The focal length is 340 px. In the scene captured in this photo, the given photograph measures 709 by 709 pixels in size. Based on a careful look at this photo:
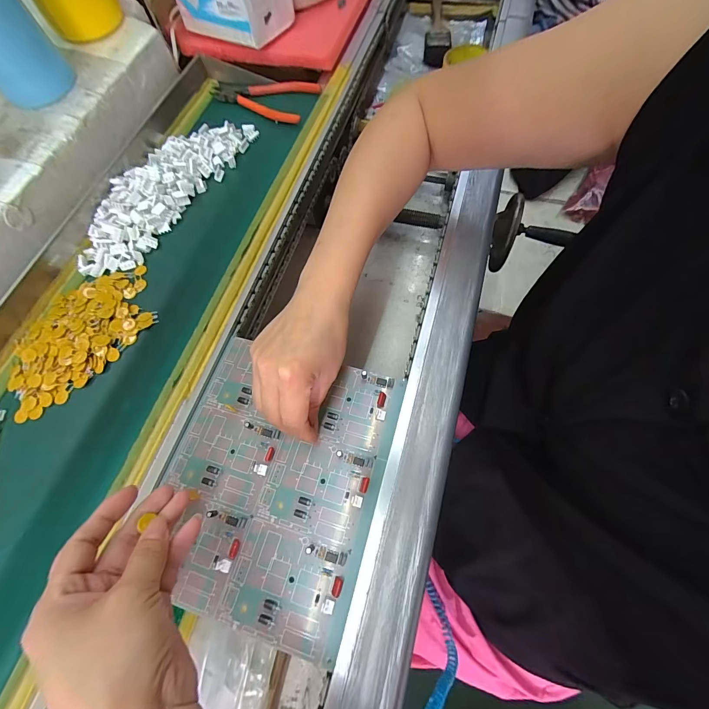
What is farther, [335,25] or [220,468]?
[335,25]

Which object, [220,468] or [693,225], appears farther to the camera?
[220,468]

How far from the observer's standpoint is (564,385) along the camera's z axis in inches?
9.40

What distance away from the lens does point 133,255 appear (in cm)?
36.7

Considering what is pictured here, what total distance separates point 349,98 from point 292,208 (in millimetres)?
210

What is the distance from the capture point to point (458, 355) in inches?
12.18

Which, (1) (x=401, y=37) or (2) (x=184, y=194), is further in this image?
(1) (x=401, y=37)

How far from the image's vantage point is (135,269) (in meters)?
0.366

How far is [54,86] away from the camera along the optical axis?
0.390 metres

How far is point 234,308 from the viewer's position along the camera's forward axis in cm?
35.3

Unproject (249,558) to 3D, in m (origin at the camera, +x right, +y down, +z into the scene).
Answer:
(-0.082, 0.158, 0.263)

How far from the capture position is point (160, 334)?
1.102 feet

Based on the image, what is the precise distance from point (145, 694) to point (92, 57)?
63.1cm

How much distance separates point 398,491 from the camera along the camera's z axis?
26.7 cm

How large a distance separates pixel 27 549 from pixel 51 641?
15.8cm

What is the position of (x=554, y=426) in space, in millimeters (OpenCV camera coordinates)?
(144, 52, 243)

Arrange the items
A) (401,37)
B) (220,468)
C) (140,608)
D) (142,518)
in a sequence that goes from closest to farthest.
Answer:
(140,608), (142,518), (220,468), (401,37)

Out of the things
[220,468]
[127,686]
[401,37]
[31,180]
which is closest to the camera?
[127,686]

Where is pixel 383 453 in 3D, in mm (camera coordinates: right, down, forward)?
(25, 85, 289)

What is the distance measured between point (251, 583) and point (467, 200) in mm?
420

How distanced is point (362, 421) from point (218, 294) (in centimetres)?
19.6

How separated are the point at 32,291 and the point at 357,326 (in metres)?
0.362

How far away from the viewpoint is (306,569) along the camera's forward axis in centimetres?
25.8
